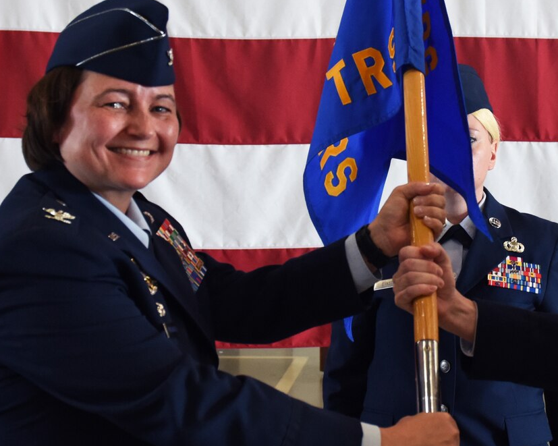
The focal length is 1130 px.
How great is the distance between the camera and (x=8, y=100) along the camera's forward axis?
140 inches

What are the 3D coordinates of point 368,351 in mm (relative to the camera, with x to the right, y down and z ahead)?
(183, 263, 2314)

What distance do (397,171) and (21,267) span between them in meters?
2.07

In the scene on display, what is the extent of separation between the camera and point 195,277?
77.7 inches

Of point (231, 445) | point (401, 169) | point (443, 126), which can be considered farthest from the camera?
point (401, 169)

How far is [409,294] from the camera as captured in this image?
1.87 m

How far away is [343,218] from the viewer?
226cm

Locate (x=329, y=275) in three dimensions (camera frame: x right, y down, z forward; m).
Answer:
(0.09, 0.10, 2.08)

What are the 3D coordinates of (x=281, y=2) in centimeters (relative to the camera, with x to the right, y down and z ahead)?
(1, -68, 353)

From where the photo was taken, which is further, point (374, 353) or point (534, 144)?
point (534, 144)

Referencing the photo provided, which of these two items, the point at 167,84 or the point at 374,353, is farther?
the point at 374,353

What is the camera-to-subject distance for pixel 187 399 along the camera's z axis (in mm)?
1529

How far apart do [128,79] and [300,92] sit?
189cm

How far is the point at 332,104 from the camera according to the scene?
7.10ft

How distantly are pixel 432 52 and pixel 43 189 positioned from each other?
2.60ft

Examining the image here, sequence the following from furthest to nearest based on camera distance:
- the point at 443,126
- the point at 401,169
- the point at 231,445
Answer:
1. the point at 401,169
2. the point at 443,126
3. the point at 231,445

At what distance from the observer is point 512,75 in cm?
349

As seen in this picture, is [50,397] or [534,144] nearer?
[50,397]

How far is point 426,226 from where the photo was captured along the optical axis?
1943 millimetres

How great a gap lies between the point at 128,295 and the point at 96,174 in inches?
7.6

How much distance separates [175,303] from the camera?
1.71 m

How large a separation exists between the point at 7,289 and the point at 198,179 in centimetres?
204

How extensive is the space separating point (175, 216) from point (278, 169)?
1.16 ft
